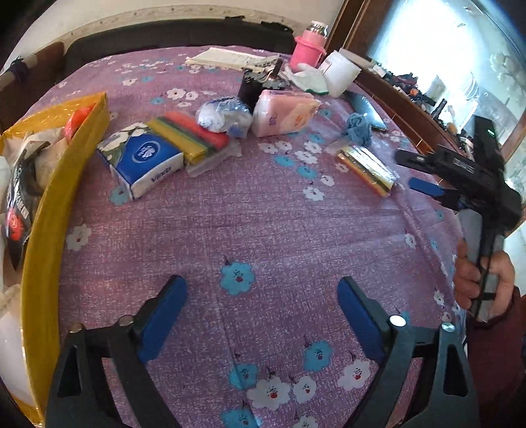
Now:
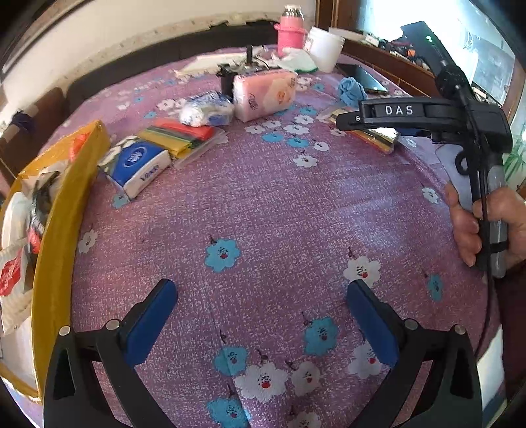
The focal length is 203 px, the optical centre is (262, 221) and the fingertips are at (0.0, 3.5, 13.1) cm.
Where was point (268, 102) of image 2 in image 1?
[286, 123]
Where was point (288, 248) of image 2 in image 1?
[296, 278]
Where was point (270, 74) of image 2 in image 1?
[296, 96]
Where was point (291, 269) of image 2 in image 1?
[297, 298]
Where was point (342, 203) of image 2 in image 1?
[342, 241]
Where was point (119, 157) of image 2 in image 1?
[126, 146]
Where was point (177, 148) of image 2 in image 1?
[193, 152]
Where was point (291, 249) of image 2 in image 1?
[298, 279]
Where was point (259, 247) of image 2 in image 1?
[272, 275]
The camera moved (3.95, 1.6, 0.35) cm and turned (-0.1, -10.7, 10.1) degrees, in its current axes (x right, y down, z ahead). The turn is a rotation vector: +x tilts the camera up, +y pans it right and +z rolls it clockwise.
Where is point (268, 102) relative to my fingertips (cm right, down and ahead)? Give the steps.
In image 1: (286, 123)
Lens distortion: significant, but it mostly cancels in the depth
Corrected for the turn = (286, 123) rotated by (0.1, 10.7, -10.1) degrees = (307, 113)
Parallax in x = 307 - 268 = 39 px
Pixels from centre = 307 - 262 = 45 px
Depth = (focal length * move right - pixels from centre * move ahead) / parallax = (203 * 3.95 - 45 * 0.35) / 39 = (801.85 - 15.75) / 39 = 786.1 / 39 = 20.2 cm
Right of the camera ≈ 0.7 cm
Down from the camera ≈ -13.5 cm
Offset = (right, down, depth) - fingertips = (0.7, -13.5, 20.2) - (0.0, 3.5, 13.1) = (0.7, -17.0, 7.1) cm
Between the fingers? no
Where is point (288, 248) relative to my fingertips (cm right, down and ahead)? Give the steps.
In image 1: (296, 278)
Lens distortion: small
Corrected for the turn = (296, 278) rotated by (0.1, 10.7, -10.1) degrees = (347, 270)
Parallax in x = 347 - 288 = 59 px
Pixels from centre = 347 - 262 = 85 px
Depth = (focal length * move right - pixels from centre * move ahead) / parallax = (203 * 3.95 - 85 * 0.35) / 59 = (801.85 - 29.75) / 59 = 772.1 / 59 = 13.1 cm
Right of the camera = (x - centre x) * depth / focal length = (288 - 262) * 13.1 / 203 = 1.7 cm
Down from the camera = (y - centre y) * depth / focal length = (248 - 221) * 13.1 / 203 = 1.7 cm
Offset = (right, down, depth) - fingertips = (1.7, 1.7, 13.1) - (0.0, 3.5, 13.1) = (1.7, -1.8, 0.0) cm
Between the fingers? maybe
